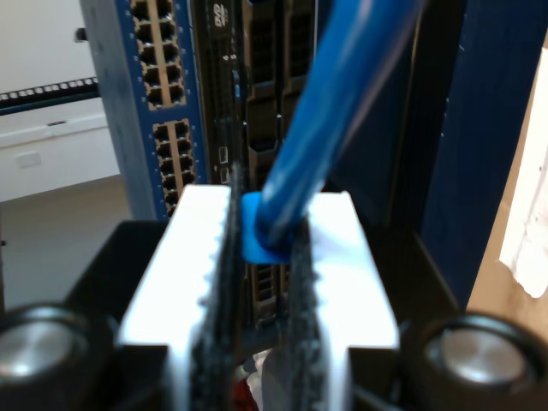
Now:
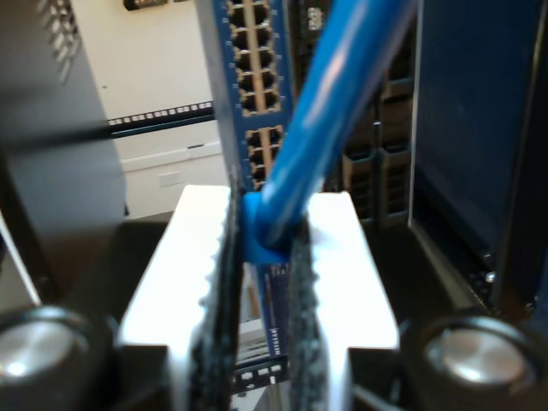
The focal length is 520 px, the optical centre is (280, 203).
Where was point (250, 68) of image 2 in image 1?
[154, 62]
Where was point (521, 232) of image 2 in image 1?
[400, 209]
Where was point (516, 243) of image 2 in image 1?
[397, 219]
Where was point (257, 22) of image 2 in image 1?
[160, 16]
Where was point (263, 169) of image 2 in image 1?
[170, 162]
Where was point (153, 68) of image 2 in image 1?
[5, 38]
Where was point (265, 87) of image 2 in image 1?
[170, 81]
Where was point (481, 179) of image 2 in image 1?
[364, 161]
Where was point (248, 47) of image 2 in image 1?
[152, 40]
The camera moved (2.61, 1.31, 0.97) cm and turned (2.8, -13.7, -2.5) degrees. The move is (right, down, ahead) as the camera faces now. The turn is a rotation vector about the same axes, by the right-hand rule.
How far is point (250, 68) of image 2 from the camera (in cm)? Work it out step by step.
Match in image 1: (154, 62)
Lens distortion: small
Without the rotation = (154, 62) rotated by (-2.8, 13.7, 2.5) degrees = (287, 90)
Parallax in x = 287 − 250 = 37 px
Pixels from centre = 287 − 280 = 7 px
Depth = (focal length × move right − pixels from centre × move ahead) ÷ parallax = (520 × 2.61 − 7 × 0.97) ÷ 37 = (1357.2 − 6.79) ÷ 37 = 1350.41 ÷ 37 = 36.5 cm
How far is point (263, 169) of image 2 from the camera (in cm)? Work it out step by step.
Match in image 1: (170, 162)
Lens distortion: small
Without the rotation = (170, 162) rotated by (-2.8, 13.7, 2.5) degrees = (297, 186)
Parallax in x = 297 − 263 = 34 px
Pixels from centre = 297 − 280 = 17 px
Depth = (focal length × move right − pixels from centre × move ahead) ÷ parallax = (520 × 2.61 − 17 × 0.97) ÷ 34 = (1357.2 − 16.49) ÷ 34 = 1340.71 ÷ 34 = 39.4 cm
